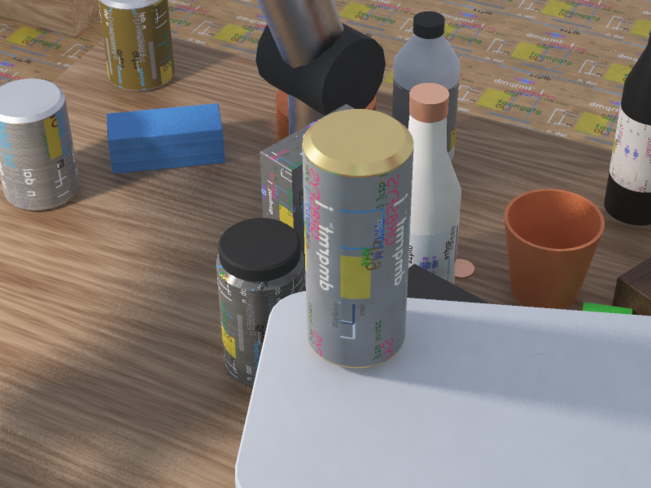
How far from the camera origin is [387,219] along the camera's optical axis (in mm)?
598

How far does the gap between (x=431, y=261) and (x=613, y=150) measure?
258 millimetres

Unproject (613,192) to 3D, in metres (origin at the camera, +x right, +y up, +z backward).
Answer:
(0.274, 0.049, -1.197)

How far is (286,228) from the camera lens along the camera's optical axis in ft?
3.25

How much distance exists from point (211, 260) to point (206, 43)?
2.18 metres

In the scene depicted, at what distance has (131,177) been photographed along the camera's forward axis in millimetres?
1266

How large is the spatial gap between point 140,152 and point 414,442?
701mm

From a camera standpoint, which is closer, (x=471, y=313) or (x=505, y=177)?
(x=471, y=313)

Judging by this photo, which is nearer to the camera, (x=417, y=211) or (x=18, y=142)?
(x=417, y=211)

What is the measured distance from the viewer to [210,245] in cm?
118.4

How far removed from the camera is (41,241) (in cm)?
119.0

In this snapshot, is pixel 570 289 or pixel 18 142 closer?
pixel 570 289

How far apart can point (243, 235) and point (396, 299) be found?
1.187ft

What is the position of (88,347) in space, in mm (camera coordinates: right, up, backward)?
(-204, -89, -1080)

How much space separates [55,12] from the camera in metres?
3.27

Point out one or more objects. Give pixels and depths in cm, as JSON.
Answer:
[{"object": "block", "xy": [165, 138], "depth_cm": 125.3}, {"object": "jar", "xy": [254, 287], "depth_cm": 96.5}]

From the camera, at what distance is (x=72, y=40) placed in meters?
3.29

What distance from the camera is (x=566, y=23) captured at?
3.33m
